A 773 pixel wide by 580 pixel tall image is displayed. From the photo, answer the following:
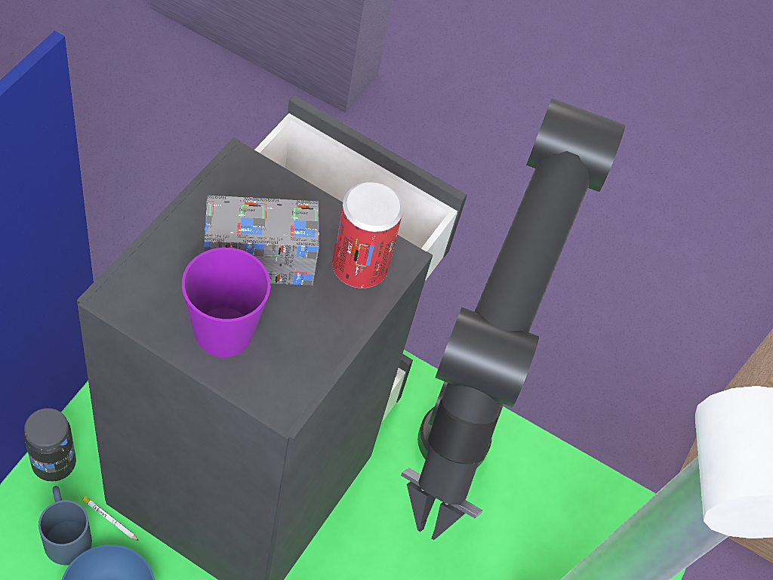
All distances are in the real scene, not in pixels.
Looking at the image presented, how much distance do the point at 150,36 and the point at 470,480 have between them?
2293 millimetres

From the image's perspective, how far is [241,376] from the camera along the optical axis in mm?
1311

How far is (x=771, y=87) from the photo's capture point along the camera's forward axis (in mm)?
3629

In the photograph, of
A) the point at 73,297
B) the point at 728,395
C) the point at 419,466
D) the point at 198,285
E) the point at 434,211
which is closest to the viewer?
the point at 728,395

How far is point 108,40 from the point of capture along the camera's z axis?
11.026 feet

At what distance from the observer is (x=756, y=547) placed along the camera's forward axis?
2.77 meters

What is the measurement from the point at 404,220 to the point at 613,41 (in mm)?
2259

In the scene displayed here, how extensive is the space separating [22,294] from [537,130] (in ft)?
5.52

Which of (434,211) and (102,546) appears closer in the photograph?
(434,211)

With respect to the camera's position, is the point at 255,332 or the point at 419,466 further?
the point at 419,466

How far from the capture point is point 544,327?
3.05 meters

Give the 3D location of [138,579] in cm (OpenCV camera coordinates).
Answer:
(-35.7, 41.6, 173.6)

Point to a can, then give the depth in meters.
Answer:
(366, 234), 1.300 meters

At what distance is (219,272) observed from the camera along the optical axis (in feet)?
4.28

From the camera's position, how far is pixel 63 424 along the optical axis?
172.8 cm

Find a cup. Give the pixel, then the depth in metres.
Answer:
[225, 296], 1.335 metres

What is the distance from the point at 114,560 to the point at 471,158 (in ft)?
6.08

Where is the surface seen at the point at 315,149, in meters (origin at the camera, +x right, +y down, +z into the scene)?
(-0.092, -0.184, 1.575)

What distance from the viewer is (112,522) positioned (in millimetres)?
1784
